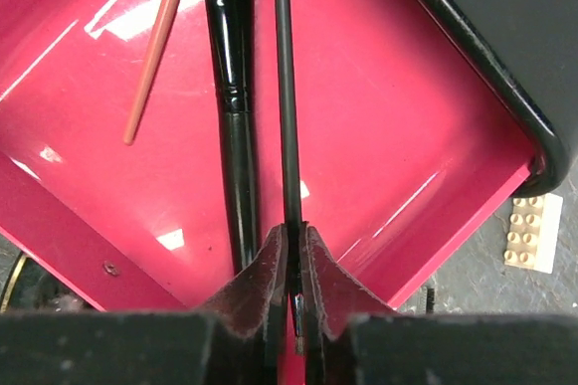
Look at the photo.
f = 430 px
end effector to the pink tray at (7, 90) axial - 0.041 m
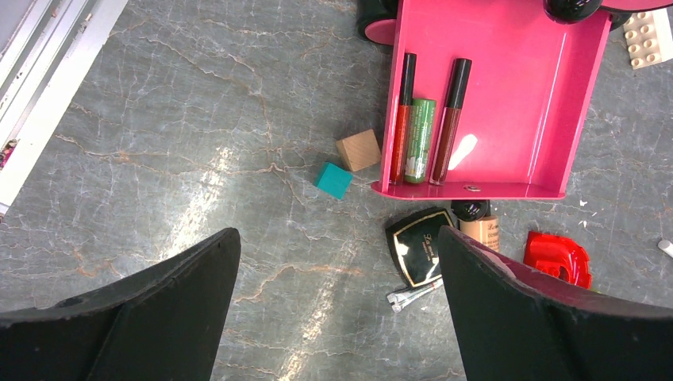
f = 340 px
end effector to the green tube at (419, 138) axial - 0.126 m
